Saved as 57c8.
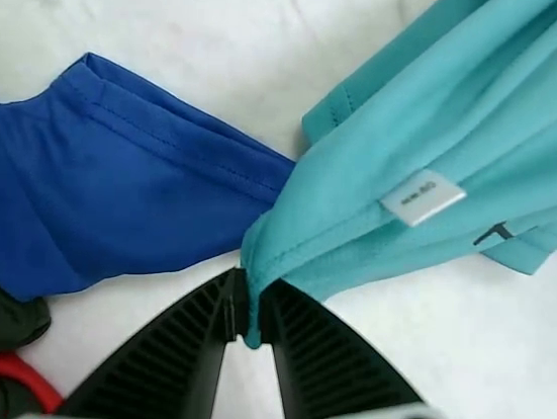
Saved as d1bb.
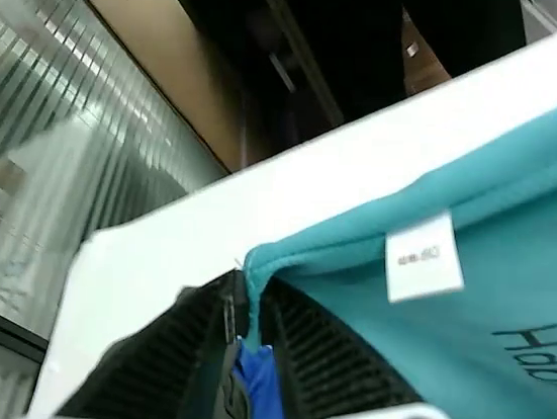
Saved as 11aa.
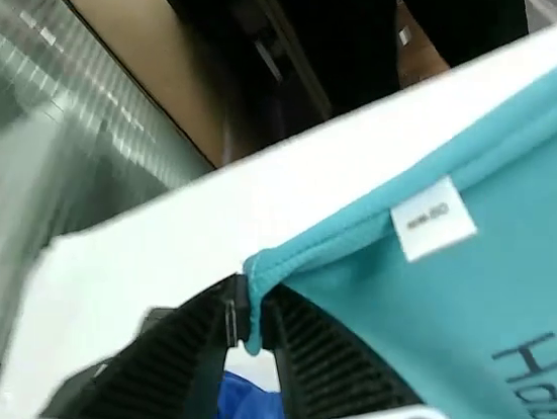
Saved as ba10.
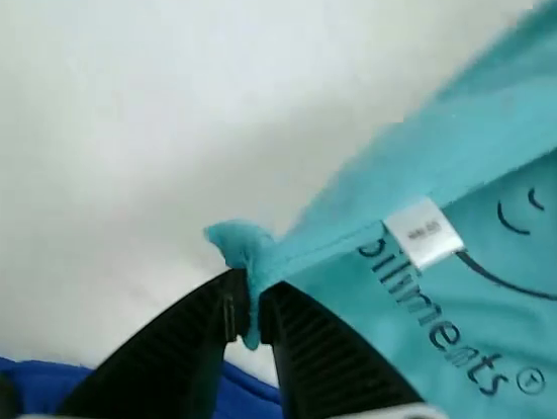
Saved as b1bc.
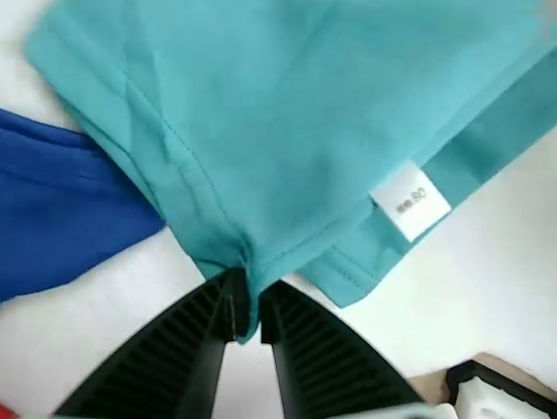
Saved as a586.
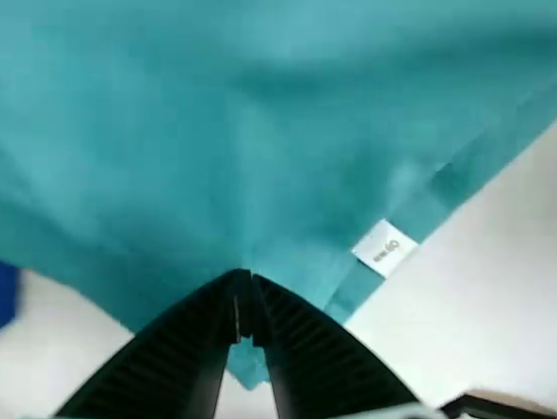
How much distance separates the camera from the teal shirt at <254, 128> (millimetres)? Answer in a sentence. The distance from the camera to the teal shirt at <254, 128> is 118 millimetres.
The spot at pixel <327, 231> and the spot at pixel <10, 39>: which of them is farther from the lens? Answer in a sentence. Of the pair the spot at pixel <327, 231> and the spot at pixel <10, 39>, the one farther out is the spot at pixel <327, 231>.
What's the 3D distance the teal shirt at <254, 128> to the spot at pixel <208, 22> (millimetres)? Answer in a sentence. The teal shirt at <254, 128> and the spot at pixel <208, 22> sit about 27 millimetres from each other.
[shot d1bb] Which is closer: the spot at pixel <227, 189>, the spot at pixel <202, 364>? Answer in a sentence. Looking at the spot at pixel <227, 189> and the spot at pixel <202, 364>, the camera sits closer to the spot at pixel <202, 364>.
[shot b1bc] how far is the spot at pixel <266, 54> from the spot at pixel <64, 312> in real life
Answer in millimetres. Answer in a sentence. From the spot at pixel <64, 312> to the spot at pixel <266, 54> it is 150 millimetres.
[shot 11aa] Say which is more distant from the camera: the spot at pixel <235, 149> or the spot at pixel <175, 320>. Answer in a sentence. From the camera's viewpoint, the farther of the spot at pixel <235, 149> and the spot at pixel <175, 320> is the spot at pixel <235, 149>.
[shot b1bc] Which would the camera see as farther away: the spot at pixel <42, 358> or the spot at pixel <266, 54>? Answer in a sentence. From the camera's viewpoint, the farther of the spot at pixel <42, 358> and the spot at pixel <266, 54> is the spot at pixel <42, 358>.
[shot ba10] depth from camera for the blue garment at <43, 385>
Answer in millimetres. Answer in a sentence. The distance from the camera to the blue garment at <43, 385> is 232 millimetres.
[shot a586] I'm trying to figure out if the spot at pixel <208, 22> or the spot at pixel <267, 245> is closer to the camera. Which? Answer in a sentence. Comparing how far the spot at pixel <208, 22> and the spot at pixel <267, 245> are from the camera, the nearer is the spot at pixel <208, 22>.
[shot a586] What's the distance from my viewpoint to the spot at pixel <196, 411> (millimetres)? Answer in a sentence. The spot at pixel <196, 411> lies at roughly 89 millimetres from the camera.
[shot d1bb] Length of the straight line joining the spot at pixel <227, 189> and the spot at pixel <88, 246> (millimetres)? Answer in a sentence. A string stretched from the spot at pixel <227, 189> to the spot at pixel <88, 246> would measure 262 millimetres.
